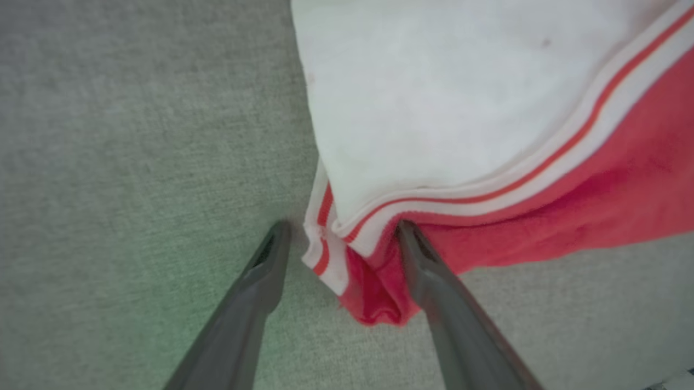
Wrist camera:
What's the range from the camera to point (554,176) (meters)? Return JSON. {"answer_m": 0.102}
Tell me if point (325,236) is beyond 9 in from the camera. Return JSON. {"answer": false}
